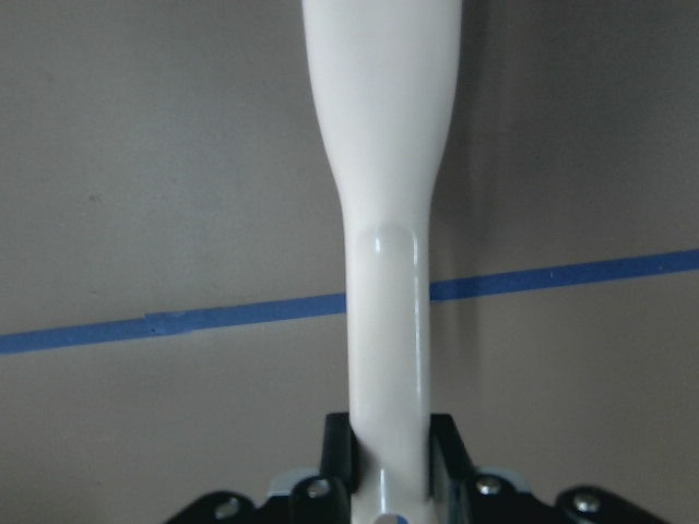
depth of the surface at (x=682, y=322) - 22.5 centimetres
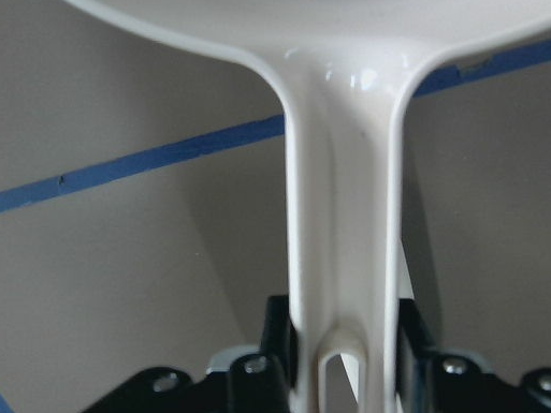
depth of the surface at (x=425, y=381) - 10.6 centimetres
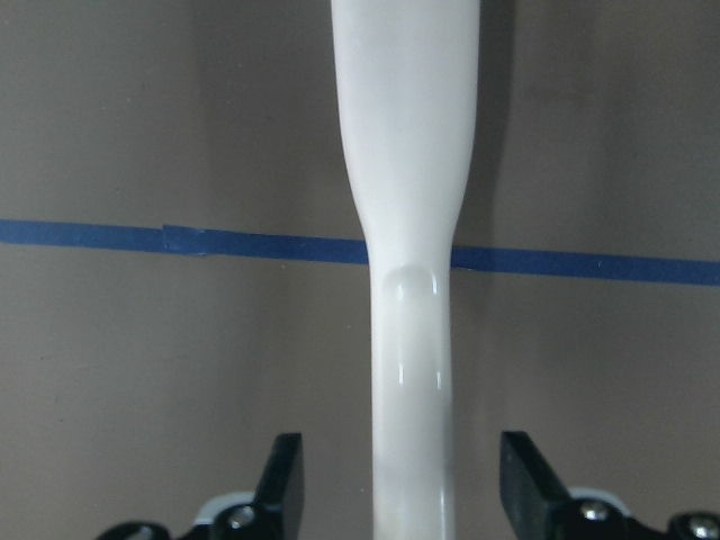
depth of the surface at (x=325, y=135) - 19.3 centimetres
